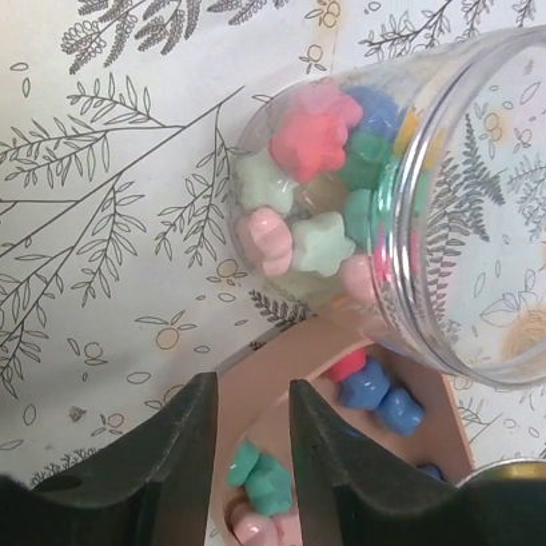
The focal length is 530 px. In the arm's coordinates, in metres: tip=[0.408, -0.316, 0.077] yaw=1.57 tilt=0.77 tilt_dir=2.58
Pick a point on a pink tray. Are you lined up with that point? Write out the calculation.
Pink tray: at (254, 387)
Where the gripper would land if lowered straight down: (188, 342)
Error right in the image ≈ 0.013 m
Error up in the image ≈ -0.011 m
Image right, in the arm's axes = (cos(yaw), sin(yaw)) = (cos(1.57), sin(1.57)) = (0.001, 1.000)
Image up, in the arm's axes = (-sin(yaw), cos(yaw)) = (-1.000, 0.001)
Move = error right × image right + error up × image up = 0.013 × (0.001, 1.000) + (-0.011) × (-1.000, 0.001) = (0.011, 0.013) m
Goal = tip + move = (0.408, -0.316) + (0.011, 0.013) = (0.419, -0.303) m
Distance to move = √(0.011² + 0.013²) = 0.017 m
Lined up (within 0.02 m)? 0.017 < 0.02, so yes
